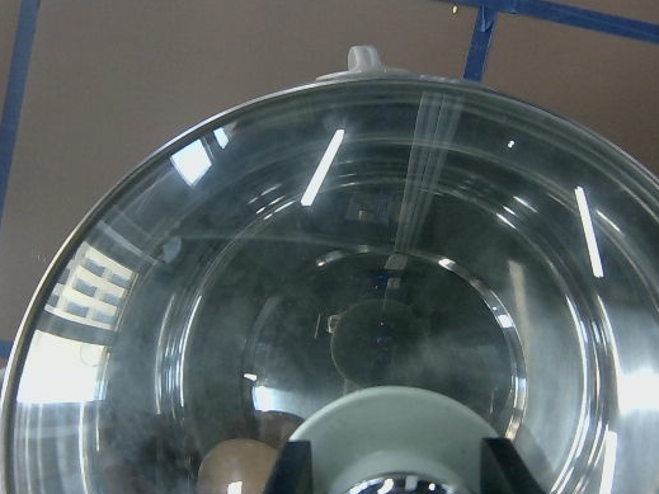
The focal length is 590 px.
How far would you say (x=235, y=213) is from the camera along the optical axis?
220 millimetres

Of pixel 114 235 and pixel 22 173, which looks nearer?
pixel 114 235

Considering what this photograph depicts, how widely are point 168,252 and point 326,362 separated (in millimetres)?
107

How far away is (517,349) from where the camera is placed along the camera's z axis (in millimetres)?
266

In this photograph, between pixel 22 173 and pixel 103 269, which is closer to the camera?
pixel 103 269

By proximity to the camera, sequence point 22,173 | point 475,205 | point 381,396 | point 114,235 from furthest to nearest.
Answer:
point 22,173 → point 475,205 → point 114,235 → point 381,396

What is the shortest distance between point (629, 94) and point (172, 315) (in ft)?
0.84

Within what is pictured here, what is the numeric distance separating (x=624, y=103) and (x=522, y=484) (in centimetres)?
24.7

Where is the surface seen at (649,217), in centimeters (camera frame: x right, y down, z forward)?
(10.2, -0.9, 18.3)

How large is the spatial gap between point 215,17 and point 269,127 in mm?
155

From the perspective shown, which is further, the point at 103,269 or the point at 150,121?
the point at 150,121

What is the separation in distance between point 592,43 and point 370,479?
0.883ft

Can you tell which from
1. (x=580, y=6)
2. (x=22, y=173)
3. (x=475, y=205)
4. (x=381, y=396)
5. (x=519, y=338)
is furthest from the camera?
(x=22, y=173)

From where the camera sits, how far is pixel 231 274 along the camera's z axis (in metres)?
0.24

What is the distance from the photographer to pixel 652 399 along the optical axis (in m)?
0.20

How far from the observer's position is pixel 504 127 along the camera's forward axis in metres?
0.19

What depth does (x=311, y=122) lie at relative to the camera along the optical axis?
196 millimetres

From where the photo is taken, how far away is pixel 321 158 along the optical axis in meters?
0.21

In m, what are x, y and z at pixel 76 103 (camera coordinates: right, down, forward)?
(-0.136, -0.077, 0.323)

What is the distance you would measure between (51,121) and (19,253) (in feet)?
0.24

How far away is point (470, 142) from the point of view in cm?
20.4

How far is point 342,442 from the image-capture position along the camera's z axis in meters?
0.14

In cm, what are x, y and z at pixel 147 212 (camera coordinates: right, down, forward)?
(-5.9, -1.1, 19.3)
